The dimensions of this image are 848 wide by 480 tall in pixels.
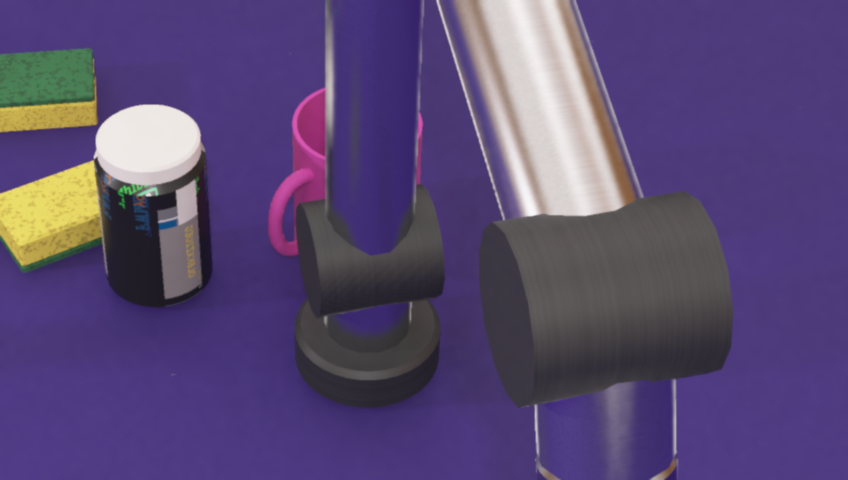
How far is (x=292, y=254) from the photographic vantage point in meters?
1.34

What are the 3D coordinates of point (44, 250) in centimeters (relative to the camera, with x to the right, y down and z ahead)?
(-26.7, 0.7, 135.0)

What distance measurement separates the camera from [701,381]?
1.30m

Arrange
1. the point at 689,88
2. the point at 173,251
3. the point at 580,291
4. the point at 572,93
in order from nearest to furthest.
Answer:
the point at 580,291 → the point at 572,93 → the point at 173,251 → the point at 689,88

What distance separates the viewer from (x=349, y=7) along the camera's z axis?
1.07 meters

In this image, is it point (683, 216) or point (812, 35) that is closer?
point (683, 216)

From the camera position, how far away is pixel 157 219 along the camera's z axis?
4.169ft

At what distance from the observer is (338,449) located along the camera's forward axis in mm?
1246

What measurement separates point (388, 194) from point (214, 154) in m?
0.32

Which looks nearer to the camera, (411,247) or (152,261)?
(411,247)

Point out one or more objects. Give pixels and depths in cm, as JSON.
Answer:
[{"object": "jar", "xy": [153, 205], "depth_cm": 126.2}]

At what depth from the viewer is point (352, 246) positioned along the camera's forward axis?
1.20 metres

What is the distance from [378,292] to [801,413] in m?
0.30

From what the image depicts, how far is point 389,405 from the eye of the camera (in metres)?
1.27

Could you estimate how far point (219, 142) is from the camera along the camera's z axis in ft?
4.80

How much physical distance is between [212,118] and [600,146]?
2.476 ft

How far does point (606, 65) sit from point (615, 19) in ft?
0.21

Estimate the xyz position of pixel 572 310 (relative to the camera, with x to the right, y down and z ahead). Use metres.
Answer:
(0.056, 0.027, 0.725)
